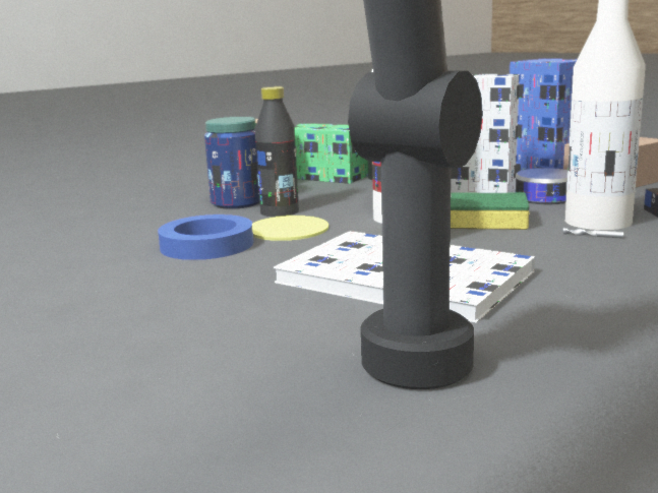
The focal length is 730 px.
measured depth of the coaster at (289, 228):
36.4 inches
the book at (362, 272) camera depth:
28.0 inches
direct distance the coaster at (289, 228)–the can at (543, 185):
13.8 inches
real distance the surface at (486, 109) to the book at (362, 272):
14.5 inches
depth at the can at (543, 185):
39.1 inches
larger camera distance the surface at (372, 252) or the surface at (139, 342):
the surface at (372, 252)
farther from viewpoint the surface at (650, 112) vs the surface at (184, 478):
the surface at (650, 112)
